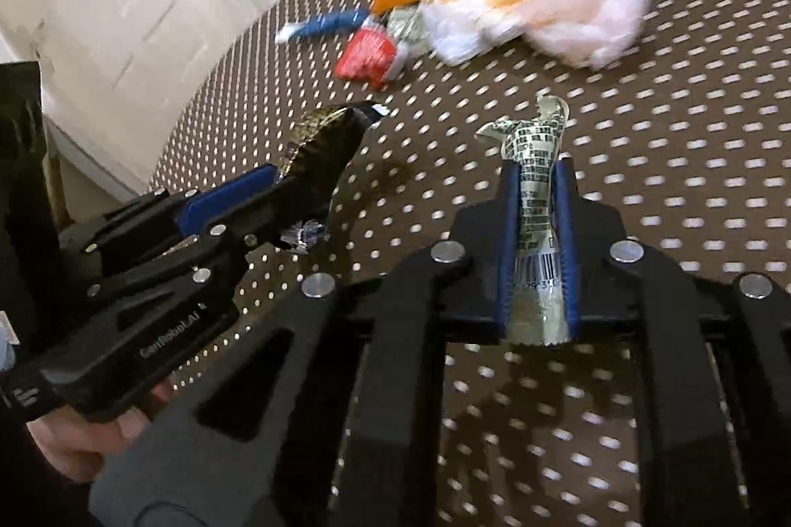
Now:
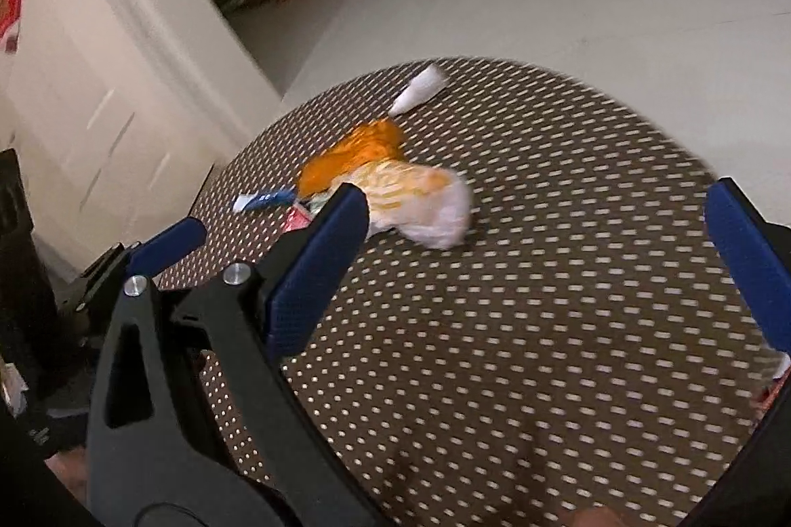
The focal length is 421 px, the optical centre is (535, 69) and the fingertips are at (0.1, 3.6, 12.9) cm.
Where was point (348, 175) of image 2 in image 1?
out of view
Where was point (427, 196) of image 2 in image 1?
out of view
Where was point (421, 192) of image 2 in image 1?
out of view
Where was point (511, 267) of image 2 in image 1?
[695, 96]
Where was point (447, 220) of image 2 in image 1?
[612, 18]
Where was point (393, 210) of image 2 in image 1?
[532, 0]
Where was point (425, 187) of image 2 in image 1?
out of view
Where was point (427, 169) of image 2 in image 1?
out of view
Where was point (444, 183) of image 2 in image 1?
out of view
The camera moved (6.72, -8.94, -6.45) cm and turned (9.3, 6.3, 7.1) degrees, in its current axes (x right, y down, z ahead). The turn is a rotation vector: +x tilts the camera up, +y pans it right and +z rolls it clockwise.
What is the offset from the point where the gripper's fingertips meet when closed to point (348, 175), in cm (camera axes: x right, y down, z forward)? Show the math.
Same point in image 1: out of view, so can't triangulate
Depth ≈ 32.1 cm
Right of the camera ≈ -15.8 cm
Down from the camera ≈ 9.0 cm
From the fingertips = (right, down, depth) - fingertips = (-15.8, 9.0, 32.1) - (0.1, 3.6, 12.9) = (-15.9, 5.4, 19.2) cm
Between the fingers? no
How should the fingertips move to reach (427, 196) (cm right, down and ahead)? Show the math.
Same point in image 1: out of view, so can't triangulate
Depth ≈ 25.7 cm
Right of the camera ≈ -7.0 cm
Down from the camera ≈ 8.2 cm
From the fingertips = (right, down, depth) - fingertips = (-7.0, 8.2, 25.7) - (0.1, 3.6, 12.9) = (-7.1, 4.6, 12.8) cm
Between the fingers? no
